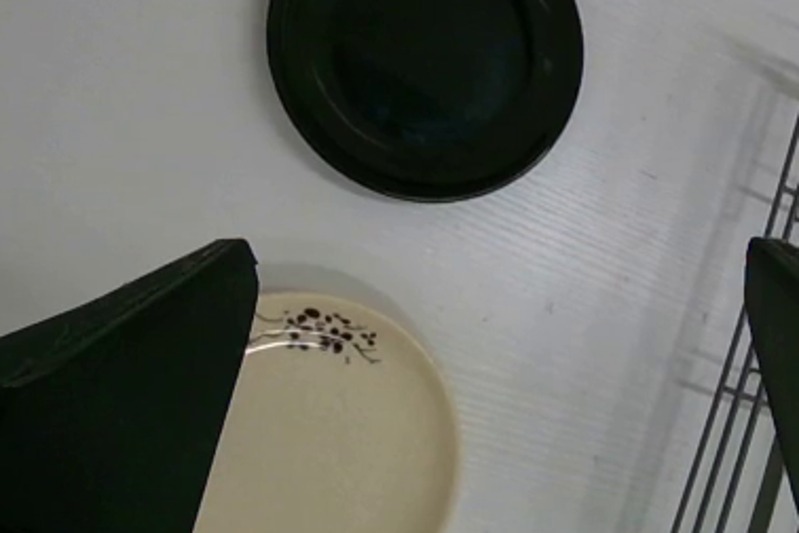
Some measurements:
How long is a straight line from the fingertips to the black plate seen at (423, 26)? About 0.265 m
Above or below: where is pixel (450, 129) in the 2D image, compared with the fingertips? Above
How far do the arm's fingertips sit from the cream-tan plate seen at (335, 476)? About 0.268 m
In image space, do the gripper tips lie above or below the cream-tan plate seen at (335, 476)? Above
